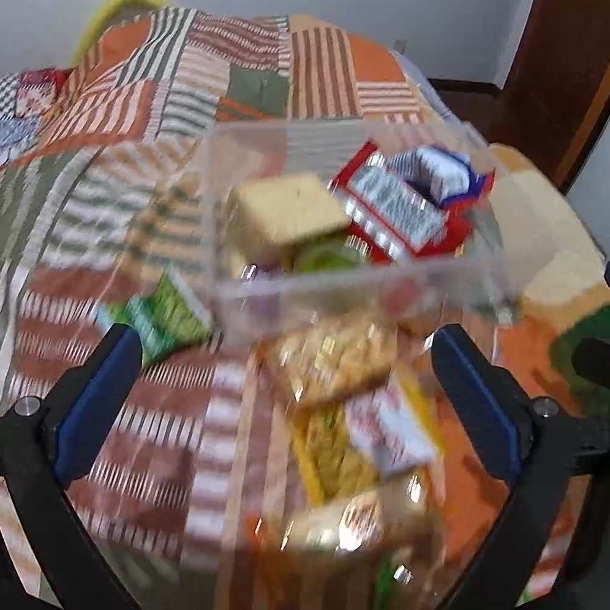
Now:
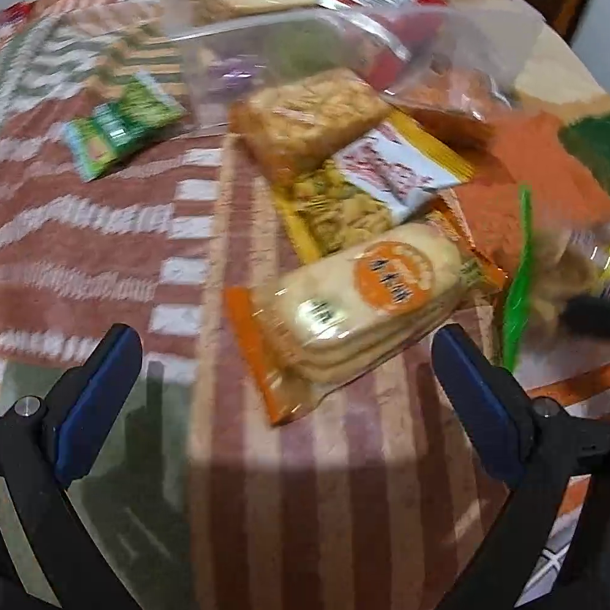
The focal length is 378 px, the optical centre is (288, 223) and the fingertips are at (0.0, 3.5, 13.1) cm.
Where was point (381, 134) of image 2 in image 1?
[386, 395]
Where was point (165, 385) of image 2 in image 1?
[195, 574]
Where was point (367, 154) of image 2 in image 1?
[370, 411]
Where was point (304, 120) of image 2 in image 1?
[324, 377]
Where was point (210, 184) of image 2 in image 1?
[235, 408]
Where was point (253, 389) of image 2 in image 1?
[260, 587]
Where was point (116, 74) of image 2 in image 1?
[147, 251]
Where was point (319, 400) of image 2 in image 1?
[306, 594]
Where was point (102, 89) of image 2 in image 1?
[134, 269]
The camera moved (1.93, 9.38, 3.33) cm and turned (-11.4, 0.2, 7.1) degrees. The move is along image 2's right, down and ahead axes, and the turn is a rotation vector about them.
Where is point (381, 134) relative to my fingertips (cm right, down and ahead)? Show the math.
Same point in image 1: (386, 395)
Lens distortion: too large to triangulate
Estimated depth ~ 17.4 cm
Right of the camera ~ 4.5 cm
Down from the camera ~ -4.3 cm
From the fingertips = (right, down, depth) - fingertips = (4.5, -4.3, 17.4) - (0.0, 3.5, 13.1) = (4.5, -7.8, 4.3) cm
Would the fingertips close on that exact spot? no
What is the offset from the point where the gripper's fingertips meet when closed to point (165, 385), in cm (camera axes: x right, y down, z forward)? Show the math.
Same point in image 1: (195, 574)
Lens distortion: too large to triangulate
Estimated depth ~ 12.9 cm
Right of the camera ~ -4.7 cm
Down from the camera ~ 6.2 cm
From the fingertips = (right, down, depth) - fingertips = (-4.7, 6.2, 12.9) - (0.0, 3.5, 13.1) = (-4.7, 2.7, -0.2) cm
Would the fingertips close on that exact spot? no
